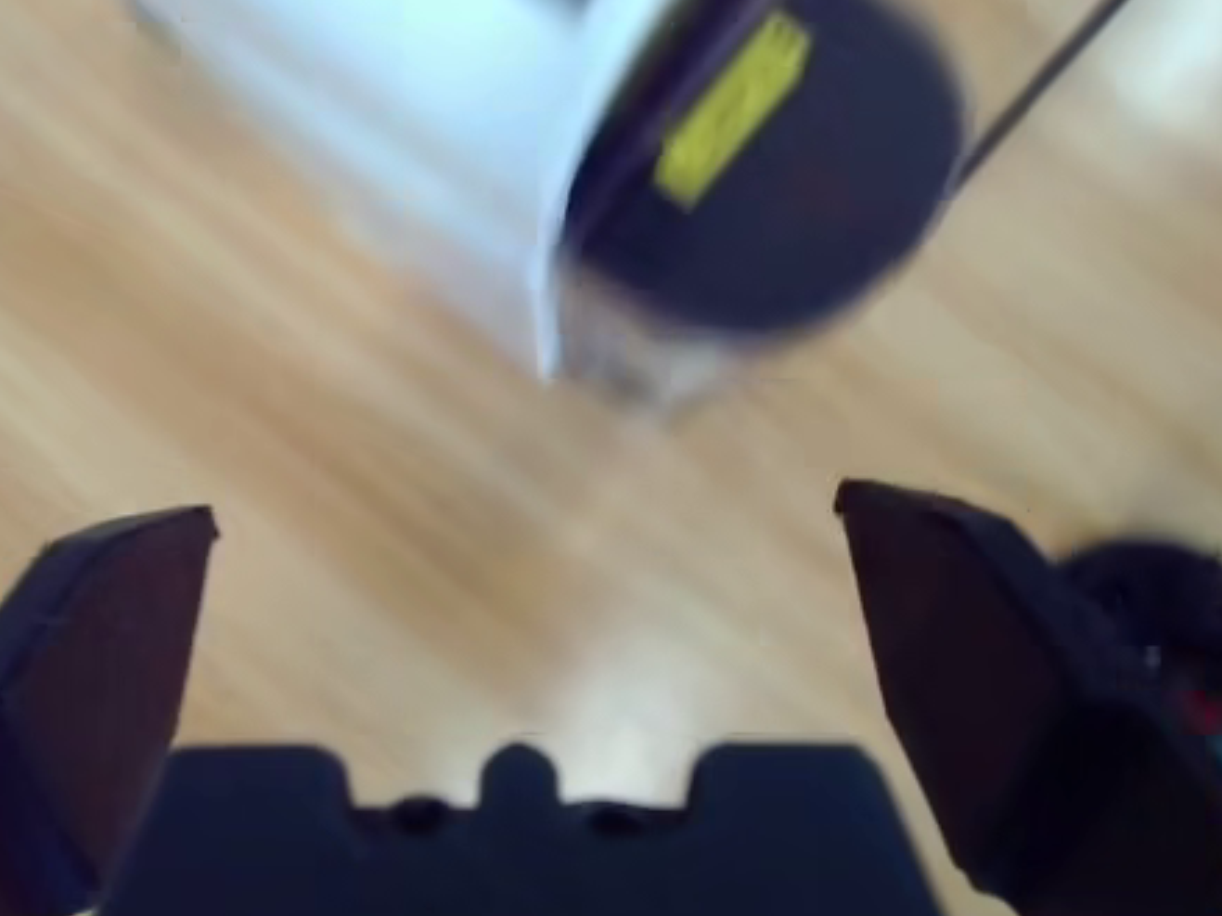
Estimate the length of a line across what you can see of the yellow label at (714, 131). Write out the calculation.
True size: about 5.3 cm
Edges: (665, 191), (802, 26)
Apparent size = sqrt((802 - 665)^2 + (191 - 26)^2) = 214 px
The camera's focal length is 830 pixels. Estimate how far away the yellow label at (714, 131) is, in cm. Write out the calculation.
Distance = focal length * true size / apparent size = 830 * 5.3 / 214 = 20.6 cm
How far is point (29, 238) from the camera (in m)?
0.39
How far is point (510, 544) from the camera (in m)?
0.38
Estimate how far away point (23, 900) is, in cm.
8.1
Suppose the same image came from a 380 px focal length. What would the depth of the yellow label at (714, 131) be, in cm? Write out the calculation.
Distance = focal length * true size / apparent size = 380 * 5.3 / 214 = 9.4 cm
